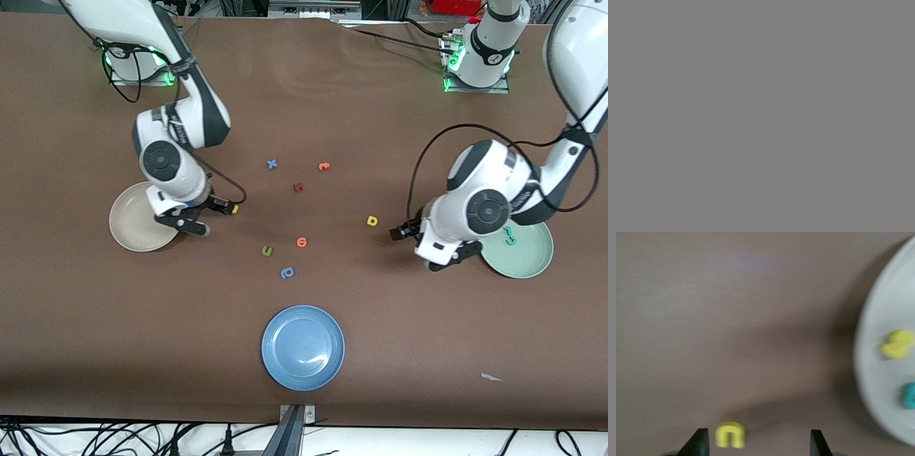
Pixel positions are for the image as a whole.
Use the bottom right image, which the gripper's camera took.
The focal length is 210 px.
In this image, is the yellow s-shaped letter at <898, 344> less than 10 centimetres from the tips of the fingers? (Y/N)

N

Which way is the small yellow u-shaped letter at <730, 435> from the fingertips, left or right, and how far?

Estimate: 3.2 centimetres to the left.

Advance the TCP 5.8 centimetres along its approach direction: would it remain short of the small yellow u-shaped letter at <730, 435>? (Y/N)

N

